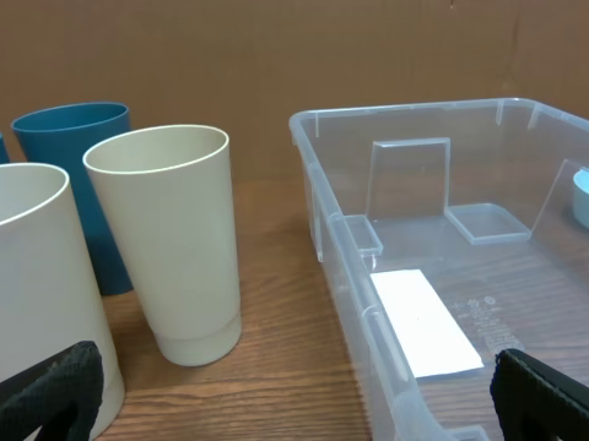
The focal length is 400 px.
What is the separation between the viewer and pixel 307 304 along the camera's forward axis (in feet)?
1.202

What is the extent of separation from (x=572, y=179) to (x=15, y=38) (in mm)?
669

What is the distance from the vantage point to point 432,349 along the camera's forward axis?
0.303 metres

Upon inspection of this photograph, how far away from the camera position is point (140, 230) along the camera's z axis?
238mm

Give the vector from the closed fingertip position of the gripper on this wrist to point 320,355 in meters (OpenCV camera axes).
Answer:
(0.020, 0.072, 0.217)

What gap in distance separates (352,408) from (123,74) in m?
0.495

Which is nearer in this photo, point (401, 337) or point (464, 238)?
point (401, 337)

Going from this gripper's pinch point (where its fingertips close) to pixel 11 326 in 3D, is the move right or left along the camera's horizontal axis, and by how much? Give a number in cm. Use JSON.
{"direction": "left", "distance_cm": 13.6}

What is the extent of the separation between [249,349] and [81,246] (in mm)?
159

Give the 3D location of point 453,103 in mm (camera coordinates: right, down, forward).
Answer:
(173, -128, 430)

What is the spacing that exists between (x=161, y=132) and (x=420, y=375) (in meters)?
0.258

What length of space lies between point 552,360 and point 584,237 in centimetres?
16.1

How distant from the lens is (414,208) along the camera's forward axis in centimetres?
47.9

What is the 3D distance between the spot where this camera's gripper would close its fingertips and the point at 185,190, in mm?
156

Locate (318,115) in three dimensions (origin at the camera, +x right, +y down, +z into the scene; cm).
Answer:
(2.5, -10.8, 41.2)

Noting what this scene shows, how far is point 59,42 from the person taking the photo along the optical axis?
507 mm

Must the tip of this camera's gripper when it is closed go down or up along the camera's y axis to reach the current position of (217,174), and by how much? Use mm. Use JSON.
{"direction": "up", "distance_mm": 62}

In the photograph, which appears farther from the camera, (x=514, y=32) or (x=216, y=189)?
(x=514, y=32)

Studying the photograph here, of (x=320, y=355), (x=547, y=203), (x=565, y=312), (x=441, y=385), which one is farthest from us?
(x=547, y=203)

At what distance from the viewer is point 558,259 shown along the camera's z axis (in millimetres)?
406

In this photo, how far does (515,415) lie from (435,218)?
41.9 centimetres

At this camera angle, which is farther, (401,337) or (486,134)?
(486,134)

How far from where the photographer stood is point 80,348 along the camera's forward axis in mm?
88

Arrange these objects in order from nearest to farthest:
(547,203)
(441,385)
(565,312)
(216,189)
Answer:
1. (216,189)
2. (441,385)
3. (565,312)
4. (547,203)

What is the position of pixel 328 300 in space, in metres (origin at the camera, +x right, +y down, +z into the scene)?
(0.031, 0.074, 0.370)

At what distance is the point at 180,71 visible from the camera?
537mm

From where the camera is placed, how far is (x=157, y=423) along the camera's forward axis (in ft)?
0.882
